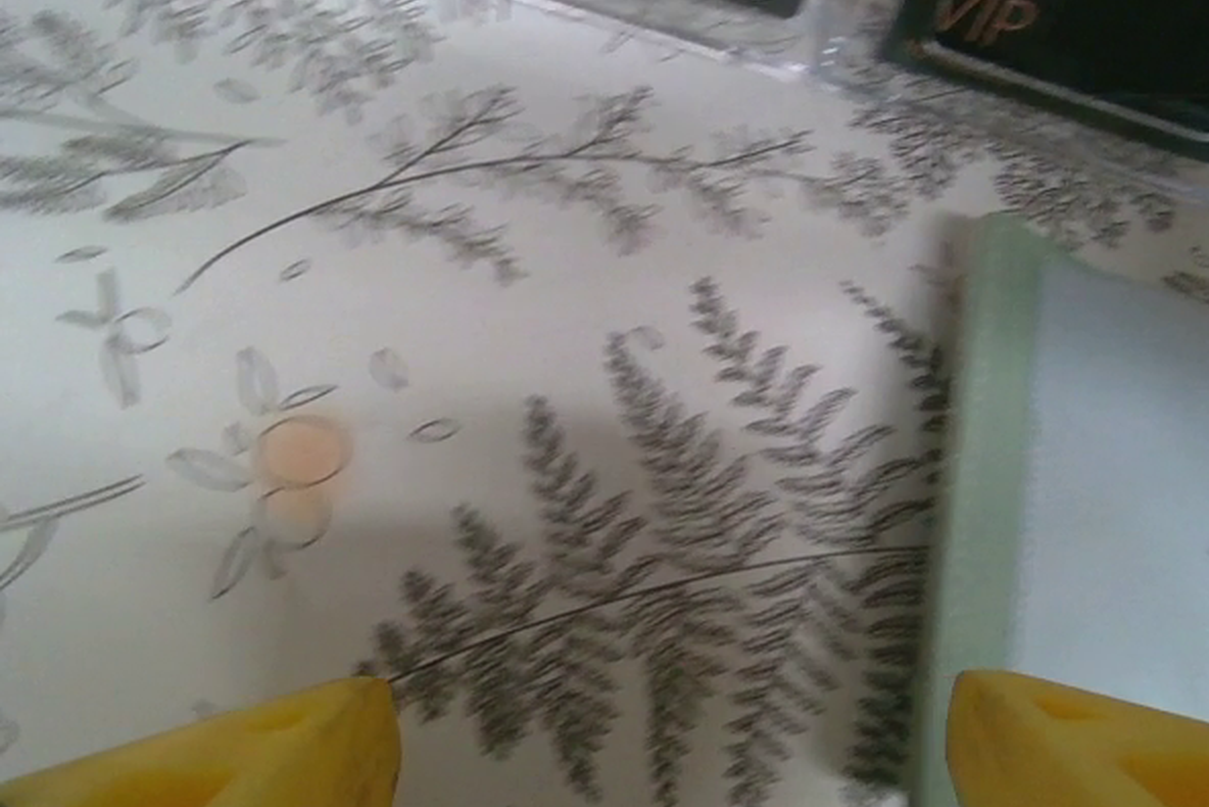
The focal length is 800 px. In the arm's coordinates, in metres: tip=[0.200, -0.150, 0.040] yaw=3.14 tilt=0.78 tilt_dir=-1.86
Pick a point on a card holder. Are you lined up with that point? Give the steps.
Card holder: at (1144, 519)
Going straight down, the gripper lands at: (621, 697)
Gap right in the image ≈ 0.089 m
Gap up in the image ≈ 0.027 m
Image right, in the arm's axes = (cos(yaw), sin(yaw)) = (cos(3.14), sin(3.14)) = (-1.000, 0.002)
Image up, in the arm's axes = (-sin(yaw), cos(yaw)) = (-0.002, -1.000)
Move = gap right × image right + gap up × image up = 0.089 × (-1.000, 0.002) + 0.027 × (-0.002, -1.000) = (-0.089, -0.027) m
Goal = tip + move = (0.200, -0.150) + (-0.089, -0.027) = (0.111, -0.177) m
Distance to move = √((-0.089)² + (-0.027)²) = 0.093 m
Lined up (within 0.02 m)? 0.093 ≥ 0.02, so no
